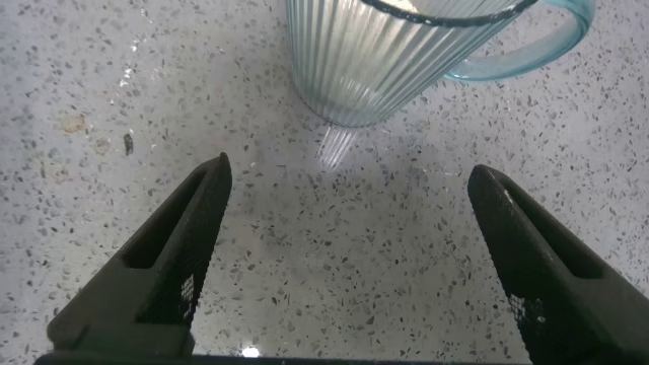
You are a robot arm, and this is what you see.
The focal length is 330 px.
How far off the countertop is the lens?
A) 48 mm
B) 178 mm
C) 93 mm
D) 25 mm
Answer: B)
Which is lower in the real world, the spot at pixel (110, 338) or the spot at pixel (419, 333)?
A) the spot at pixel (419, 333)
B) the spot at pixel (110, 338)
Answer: A)
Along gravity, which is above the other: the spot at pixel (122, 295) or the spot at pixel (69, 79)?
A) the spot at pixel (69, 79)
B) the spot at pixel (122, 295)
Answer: B)
